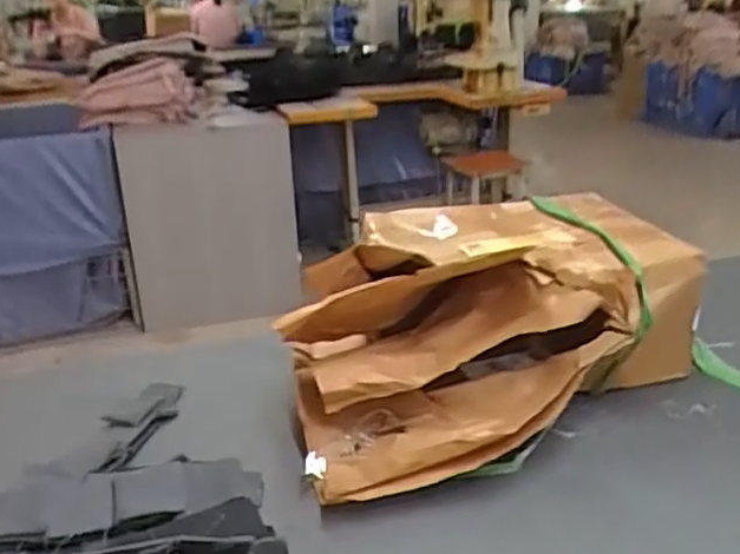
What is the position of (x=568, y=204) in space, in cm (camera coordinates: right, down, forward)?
(24.5, -8.9, 93.4)

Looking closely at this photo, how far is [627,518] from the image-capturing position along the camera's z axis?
0.645 metres

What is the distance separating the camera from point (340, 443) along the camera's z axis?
0.741 metres

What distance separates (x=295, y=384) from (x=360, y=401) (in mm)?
115

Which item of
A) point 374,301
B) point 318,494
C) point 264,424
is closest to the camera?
point 318,494

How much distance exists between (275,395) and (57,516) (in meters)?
0.303

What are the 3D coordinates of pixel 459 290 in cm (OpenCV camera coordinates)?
(10.2, 1.5, 86.3)

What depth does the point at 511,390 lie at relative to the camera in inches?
31.12

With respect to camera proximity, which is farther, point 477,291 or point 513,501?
point 477,291

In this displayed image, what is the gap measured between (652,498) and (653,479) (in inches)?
0.92

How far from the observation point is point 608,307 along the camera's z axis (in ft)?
2.530

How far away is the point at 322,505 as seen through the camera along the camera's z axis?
0.680m

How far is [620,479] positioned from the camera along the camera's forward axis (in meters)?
0.686

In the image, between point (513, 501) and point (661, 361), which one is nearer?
point (513, 501)

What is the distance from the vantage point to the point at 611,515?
0.647 m

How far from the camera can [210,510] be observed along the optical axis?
2.001ft

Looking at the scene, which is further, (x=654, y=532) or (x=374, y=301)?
(x=374, y=301)

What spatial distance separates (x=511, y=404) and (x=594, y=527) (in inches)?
6.49

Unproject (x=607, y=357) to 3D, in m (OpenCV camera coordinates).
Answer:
(0.245, 0.083, 0.779)

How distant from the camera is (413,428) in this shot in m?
0.774

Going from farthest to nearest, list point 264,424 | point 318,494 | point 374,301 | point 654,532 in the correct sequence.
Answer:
point 264,424
point 374,301
point 318,494
point 654,532

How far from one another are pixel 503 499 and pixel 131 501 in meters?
0.317

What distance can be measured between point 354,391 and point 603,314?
26.3 centimetres
